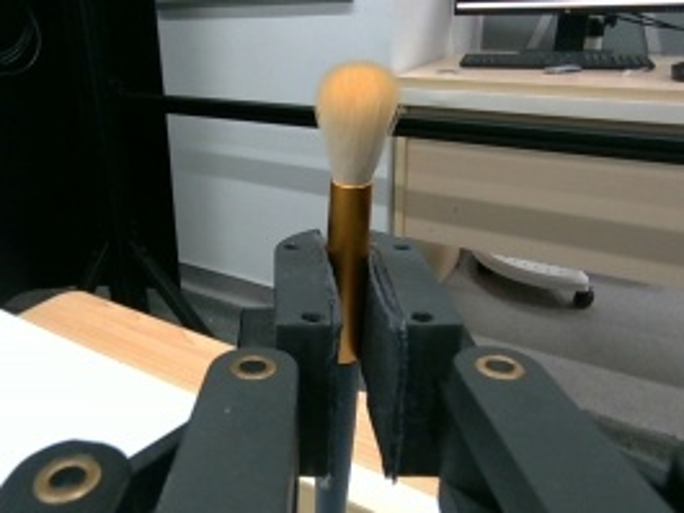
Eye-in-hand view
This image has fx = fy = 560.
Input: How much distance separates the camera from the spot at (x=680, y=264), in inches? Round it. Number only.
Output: 48
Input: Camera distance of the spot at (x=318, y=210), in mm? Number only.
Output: 1567
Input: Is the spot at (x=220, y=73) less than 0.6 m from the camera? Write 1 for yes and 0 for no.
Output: 0
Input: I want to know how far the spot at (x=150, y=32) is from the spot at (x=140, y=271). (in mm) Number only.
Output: 676
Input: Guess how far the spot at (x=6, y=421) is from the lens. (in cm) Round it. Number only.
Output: 42
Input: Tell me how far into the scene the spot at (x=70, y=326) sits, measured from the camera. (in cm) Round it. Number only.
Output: 58
